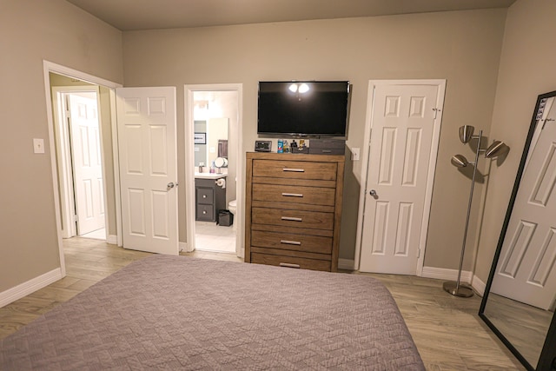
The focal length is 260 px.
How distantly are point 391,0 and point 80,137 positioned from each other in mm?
4471

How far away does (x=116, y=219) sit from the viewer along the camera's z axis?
365 cm

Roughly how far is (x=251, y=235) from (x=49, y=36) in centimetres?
274

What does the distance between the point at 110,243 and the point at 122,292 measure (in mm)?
2896

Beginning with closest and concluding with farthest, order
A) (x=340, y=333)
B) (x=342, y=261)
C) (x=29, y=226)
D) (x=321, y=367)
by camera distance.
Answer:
(x=321, y=367)
(x=340, y=333)
(x=29, y=226)
(x=342, y=261)

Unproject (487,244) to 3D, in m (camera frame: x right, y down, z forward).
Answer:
(2.17, 0.61, 2.73)

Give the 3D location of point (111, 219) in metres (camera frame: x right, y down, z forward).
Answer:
(-2.35, 0.48, 3.74)

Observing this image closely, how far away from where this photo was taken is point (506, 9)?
2594mm

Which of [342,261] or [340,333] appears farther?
[342,261]

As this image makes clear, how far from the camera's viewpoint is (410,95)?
2.82 m

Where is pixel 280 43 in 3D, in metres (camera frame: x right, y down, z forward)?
(0.02, -1.62, 3.01)

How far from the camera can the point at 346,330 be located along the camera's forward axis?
3.71ft

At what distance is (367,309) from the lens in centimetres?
129

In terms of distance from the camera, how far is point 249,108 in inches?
124

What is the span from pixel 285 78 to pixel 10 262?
3.18 meters

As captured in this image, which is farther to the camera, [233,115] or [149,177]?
[233,115]

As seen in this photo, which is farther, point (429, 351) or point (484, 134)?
point (484, 134)

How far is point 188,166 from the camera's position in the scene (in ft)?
11.2

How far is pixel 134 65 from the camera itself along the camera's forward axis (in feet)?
11.1

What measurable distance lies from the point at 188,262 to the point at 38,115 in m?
2.14

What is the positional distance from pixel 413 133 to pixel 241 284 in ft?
8.08

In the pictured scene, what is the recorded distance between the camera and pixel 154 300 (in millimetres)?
1300

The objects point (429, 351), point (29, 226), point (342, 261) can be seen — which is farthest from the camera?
point (342, 261)
